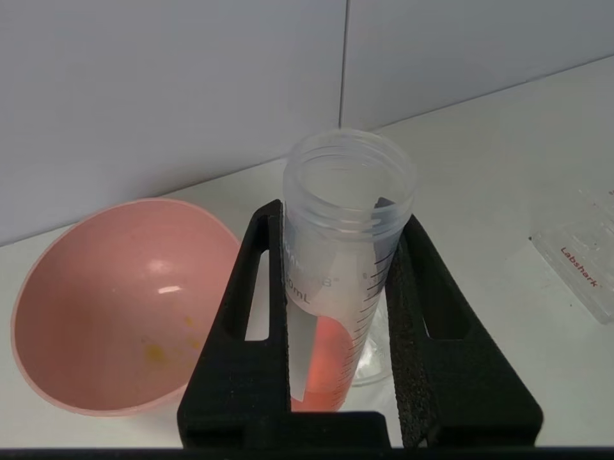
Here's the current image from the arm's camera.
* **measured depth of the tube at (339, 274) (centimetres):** 11
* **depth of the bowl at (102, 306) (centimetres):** 32
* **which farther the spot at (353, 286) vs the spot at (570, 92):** spot at (570, 92)
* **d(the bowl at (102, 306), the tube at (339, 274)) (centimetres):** 27
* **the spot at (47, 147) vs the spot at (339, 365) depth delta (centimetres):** 18
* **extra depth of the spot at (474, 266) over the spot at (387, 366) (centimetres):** 5
